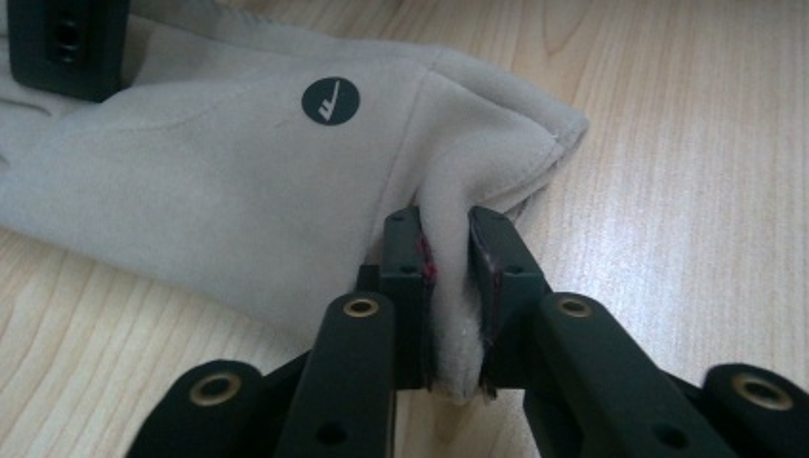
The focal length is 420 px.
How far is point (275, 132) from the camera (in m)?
0.127
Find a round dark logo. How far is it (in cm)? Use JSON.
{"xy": [329, 100], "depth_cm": 12.9}
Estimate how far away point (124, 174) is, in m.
0.126
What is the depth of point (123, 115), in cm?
13.8
